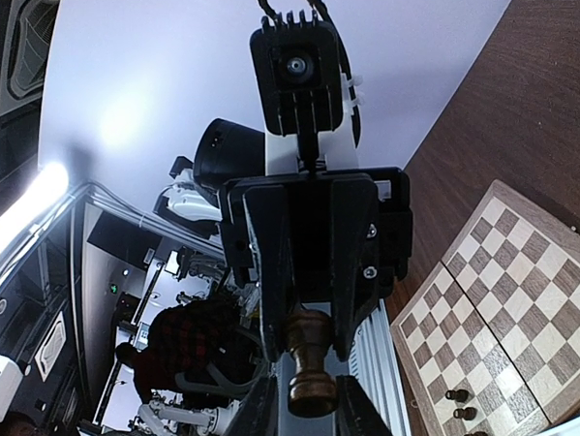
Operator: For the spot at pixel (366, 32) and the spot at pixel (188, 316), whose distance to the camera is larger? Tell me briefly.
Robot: My answer is the spot at pixel (188, 316).
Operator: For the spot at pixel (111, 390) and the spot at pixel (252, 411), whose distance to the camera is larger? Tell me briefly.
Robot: My answer is the spot at pixel (111, 390).
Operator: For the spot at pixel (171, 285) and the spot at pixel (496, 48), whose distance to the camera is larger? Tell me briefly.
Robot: My answer is the spot at pixel (171, 285).
